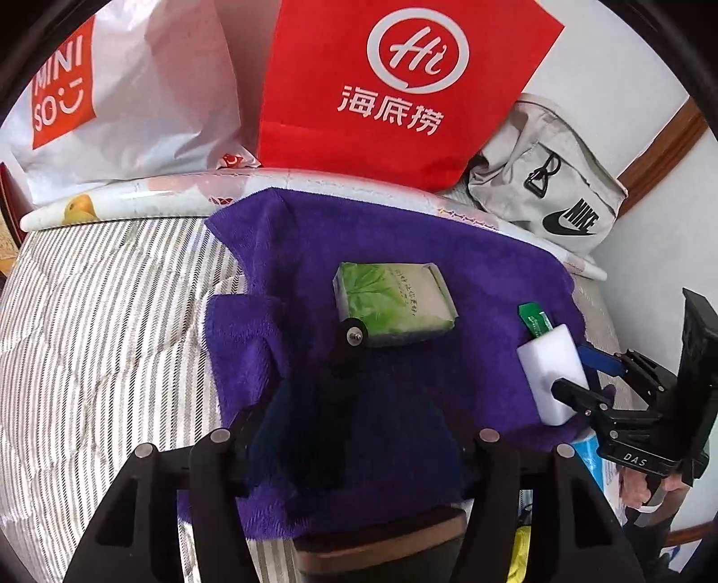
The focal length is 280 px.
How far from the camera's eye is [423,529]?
8.7cm

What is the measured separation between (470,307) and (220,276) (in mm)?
204

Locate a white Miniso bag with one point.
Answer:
(121,99)

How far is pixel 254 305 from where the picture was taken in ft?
0.425

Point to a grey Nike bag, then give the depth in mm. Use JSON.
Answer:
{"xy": [548, 189], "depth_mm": 255}

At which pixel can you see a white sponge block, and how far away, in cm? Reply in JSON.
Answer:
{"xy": [554, 372], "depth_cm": 18.6}

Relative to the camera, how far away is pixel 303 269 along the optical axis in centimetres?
18.7

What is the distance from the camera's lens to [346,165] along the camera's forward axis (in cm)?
24.6

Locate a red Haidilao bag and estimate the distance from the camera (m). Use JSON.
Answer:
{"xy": [395, 85], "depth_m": 0.171}

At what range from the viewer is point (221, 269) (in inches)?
7.08

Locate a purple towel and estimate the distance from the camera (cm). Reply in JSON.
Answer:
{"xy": [404, 251], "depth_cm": 22.1}

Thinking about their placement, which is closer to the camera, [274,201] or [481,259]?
[274,201]

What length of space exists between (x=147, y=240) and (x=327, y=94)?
0.618 ft

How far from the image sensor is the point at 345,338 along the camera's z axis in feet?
0.486

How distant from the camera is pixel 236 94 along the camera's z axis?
172 mm

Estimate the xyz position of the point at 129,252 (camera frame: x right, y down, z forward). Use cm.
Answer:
(-17.5, -4.7, 15.9)

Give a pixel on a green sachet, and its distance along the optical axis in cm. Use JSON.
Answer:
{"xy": [534, 321], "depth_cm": 24.8}

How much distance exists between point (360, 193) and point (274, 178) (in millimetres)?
68

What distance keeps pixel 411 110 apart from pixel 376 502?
0.290m

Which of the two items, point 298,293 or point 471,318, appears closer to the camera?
point 298,293

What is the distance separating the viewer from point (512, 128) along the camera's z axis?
23.2 cm

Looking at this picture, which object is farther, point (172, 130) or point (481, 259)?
point (481, 259)

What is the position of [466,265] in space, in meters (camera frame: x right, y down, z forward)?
(0.106, -0.044, 0.245)
